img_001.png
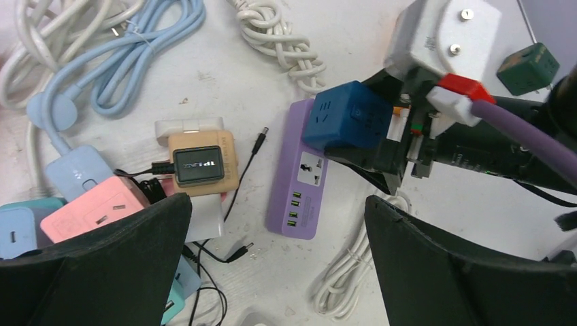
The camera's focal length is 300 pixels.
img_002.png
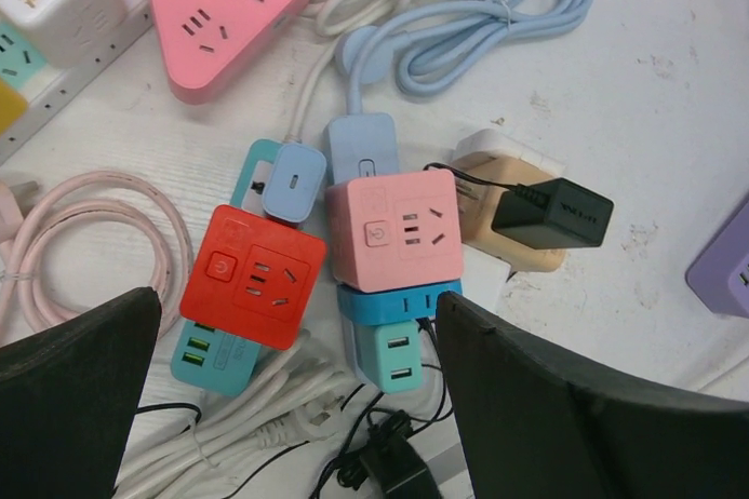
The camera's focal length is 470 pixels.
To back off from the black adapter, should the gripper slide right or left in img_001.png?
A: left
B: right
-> B
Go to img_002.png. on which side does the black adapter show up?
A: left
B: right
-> B
